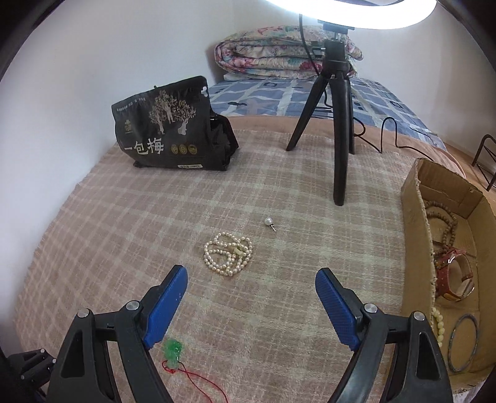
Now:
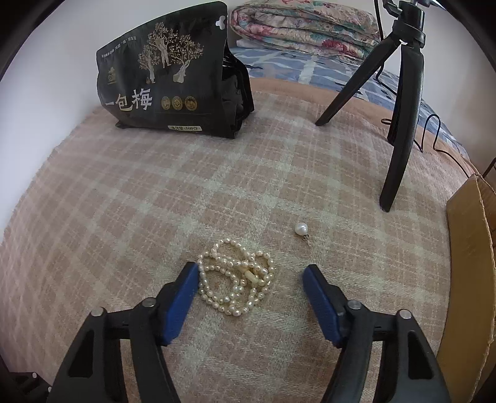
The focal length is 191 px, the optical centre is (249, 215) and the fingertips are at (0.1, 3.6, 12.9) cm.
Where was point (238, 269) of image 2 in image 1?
[230, 248]
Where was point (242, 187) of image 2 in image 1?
[232, 202]
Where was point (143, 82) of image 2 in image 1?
[154, 133]
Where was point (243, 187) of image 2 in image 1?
[232, 202]
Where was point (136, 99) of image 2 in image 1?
[151, 145]
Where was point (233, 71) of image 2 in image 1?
[219, 121]
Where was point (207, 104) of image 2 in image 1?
[203, 149]
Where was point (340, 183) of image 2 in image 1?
[299, 191]
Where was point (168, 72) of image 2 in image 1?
[173, 126]
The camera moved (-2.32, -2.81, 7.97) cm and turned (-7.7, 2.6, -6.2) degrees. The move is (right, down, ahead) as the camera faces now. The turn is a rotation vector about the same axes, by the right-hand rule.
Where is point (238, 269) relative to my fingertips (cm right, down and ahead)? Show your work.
Same point in image 1: (230, 248)
Lens distortion: small
With the camera's turn undone = (230, 248) rotated by (7.7, -2.6, 6.2) degrees = (219, 219)
Disparity in y = 219 - 269 = -50 px
Pixels from centre = 219 - 215 = 4 px
Depth = (focal length * move down - pixels from centre * move ahead) / disparity = (191 * (-2.81) - 4 * 7.97) / (-50) = (-536.71 - 31.88) / (-50) = -568.59 / (-50) = 11.4 cm
Right of the camera = (x - centre x) * depth / focal length = (238 - 249) * 11.4 / 191 = -0.7 cm
Down from the camera = (y - centre y) * depth / focal length = (269 - 215) * 11.4 / 191 = 3.2 cm
From the fingertips = (right, down, depth) - fingertips = (-0.7, 3.2, 11.4) - (0.1, 3.6, 12.9) = (-0.8, -0.4, -1.5) cm
Between the fingers? yes
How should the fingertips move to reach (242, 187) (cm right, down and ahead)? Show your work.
Same point in image 1: (232, 202)
Lens distortion: small
With the camera's turn undone = (232, 202) rotated by (7.7, -2.6, 6.2) degrees = (226, 173)
Disparity in x = 226 - 242 = -16 px
Pixels from centre = 226 - 249 = -23 px
Depth = (focal length * move right - pixels from centre * move ahead) / disparity = (191 * (-2.32) - (-23) * 7.97) / (-16) = (-443.12 - (-183.31)) / (-16) = -259.81 / (-16) = 16.2 cm
Right of the camera = (x - centre x) * depth / focal length = (242 - 249) * 16.2 / 191 = -0.6 cm
Down from the camera = (y - centre y) * depth / focal length = (187 - 215) * 16.2 / 191 = -2.4 cm
From the fingertips = (right, down, depth) - fingertips = (-0.6, -2.4, 16.2) - (0.1, 3.6, 12.9) = (-0.7, -6.0, 3.3) cm
Between the fingers? no
